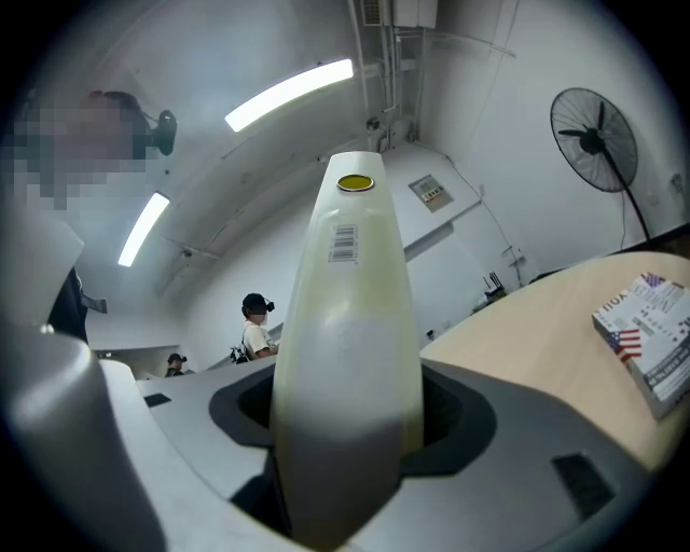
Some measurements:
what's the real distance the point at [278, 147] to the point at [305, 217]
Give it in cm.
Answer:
101.3 cm
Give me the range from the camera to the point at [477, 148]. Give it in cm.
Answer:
140.2 cm
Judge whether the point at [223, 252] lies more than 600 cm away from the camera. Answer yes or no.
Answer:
no
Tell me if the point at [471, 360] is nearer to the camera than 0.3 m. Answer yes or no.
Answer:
no
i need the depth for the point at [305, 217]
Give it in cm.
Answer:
221.7 cm
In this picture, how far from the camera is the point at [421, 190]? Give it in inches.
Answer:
78.5 in
